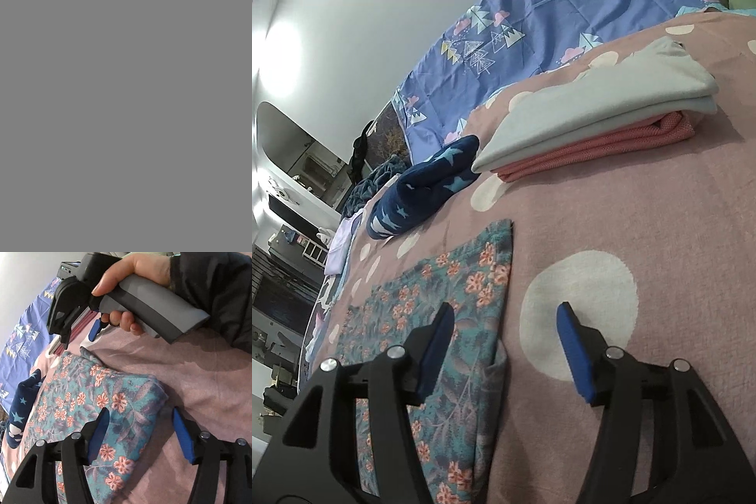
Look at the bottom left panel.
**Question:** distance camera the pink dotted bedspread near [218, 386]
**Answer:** 9.4 centimeters.

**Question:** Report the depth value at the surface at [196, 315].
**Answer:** 7.6 centimeters.

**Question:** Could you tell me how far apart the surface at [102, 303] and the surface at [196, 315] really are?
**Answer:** 10.6 centimeters.

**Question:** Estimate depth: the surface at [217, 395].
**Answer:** 9.2 centimeters.

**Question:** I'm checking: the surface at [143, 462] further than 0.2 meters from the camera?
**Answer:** Nope.

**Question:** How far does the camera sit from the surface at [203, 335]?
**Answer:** 12.4 centimeters.

